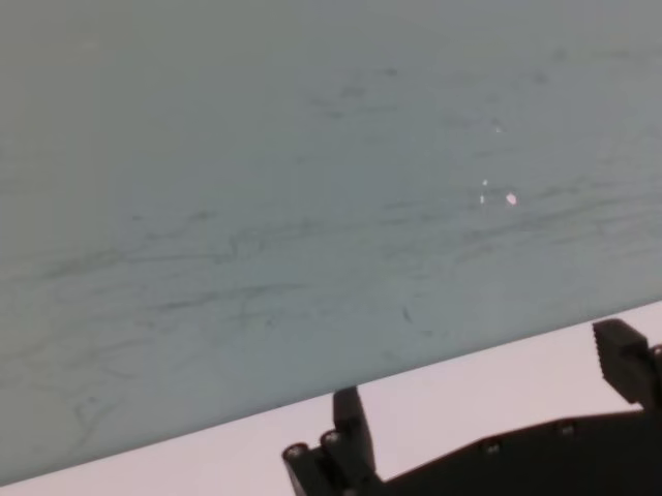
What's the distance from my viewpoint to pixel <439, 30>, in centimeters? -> 46.8
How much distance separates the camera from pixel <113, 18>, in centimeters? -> 40.8
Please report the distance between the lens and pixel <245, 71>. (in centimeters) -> 43.7
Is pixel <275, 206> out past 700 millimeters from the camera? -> Nope
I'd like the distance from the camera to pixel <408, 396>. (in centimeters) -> 47.3
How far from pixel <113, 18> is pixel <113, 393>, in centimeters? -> 26.0
